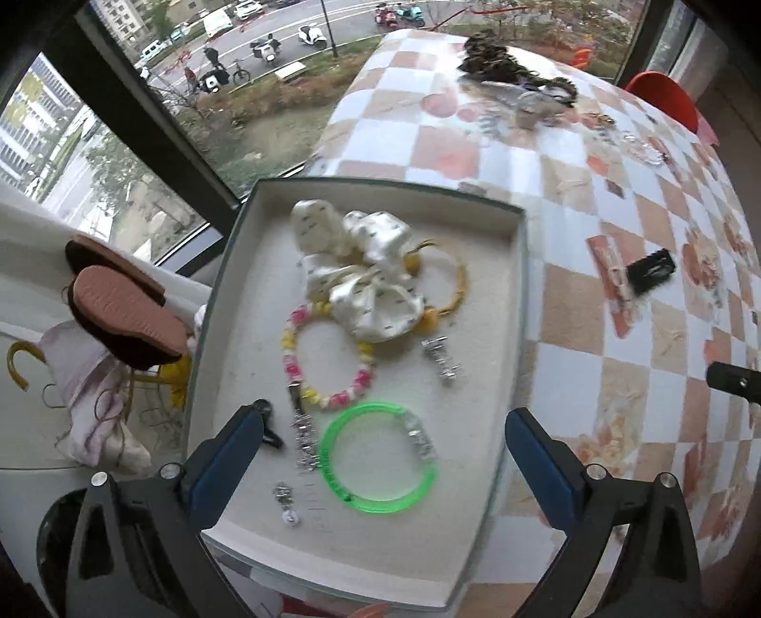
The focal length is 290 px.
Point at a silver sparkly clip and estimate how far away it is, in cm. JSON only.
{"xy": [434, 348], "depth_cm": 19.4}
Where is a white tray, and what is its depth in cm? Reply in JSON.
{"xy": [408, 558], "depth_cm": 16.6}
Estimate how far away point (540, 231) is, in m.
0.215
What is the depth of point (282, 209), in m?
0.228
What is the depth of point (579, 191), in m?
0.221
